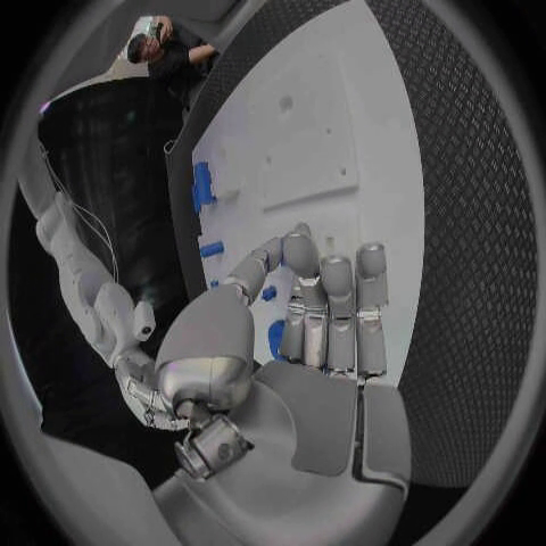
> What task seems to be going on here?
A robot hand seems to be reaching over a white surface to handle small blue parts.
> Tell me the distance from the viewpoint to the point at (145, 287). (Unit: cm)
54.1
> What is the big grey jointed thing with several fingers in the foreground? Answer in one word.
Hand
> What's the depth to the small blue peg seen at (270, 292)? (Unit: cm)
19.8
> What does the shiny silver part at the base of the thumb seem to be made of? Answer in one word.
Metal
